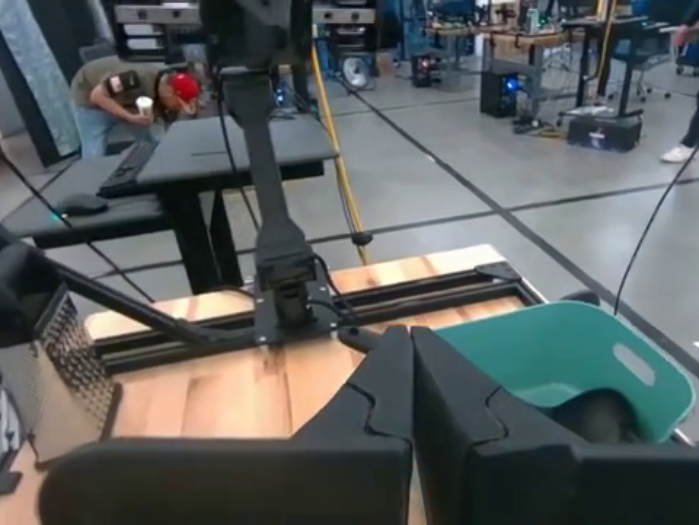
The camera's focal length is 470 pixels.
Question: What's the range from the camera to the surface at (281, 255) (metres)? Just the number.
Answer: 0.67

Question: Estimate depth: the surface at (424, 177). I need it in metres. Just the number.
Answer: 3.83

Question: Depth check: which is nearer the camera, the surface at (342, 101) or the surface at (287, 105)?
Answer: surface at (287, 105)

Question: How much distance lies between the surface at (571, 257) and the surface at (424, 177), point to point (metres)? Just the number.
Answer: 1.59

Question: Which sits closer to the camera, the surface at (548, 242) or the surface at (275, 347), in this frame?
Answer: surface at (275, 347)

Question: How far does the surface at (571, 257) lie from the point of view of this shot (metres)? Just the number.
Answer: 2.52

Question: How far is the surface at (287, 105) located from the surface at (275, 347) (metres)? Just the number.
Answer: 1.03

